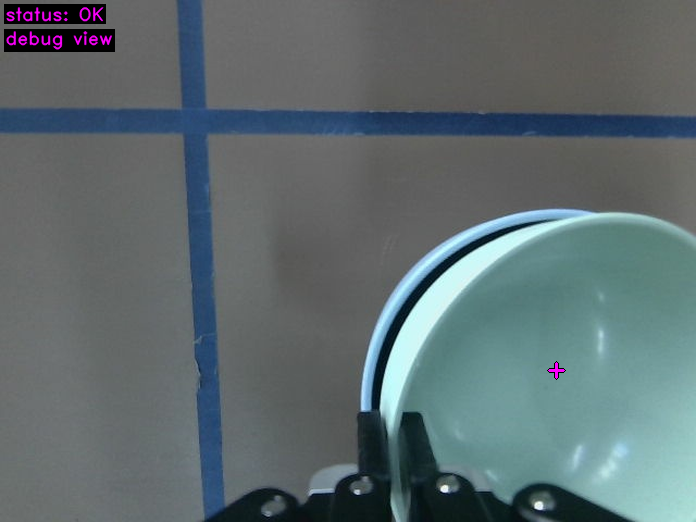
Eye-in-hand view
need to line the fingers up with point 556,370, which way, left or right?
Right.
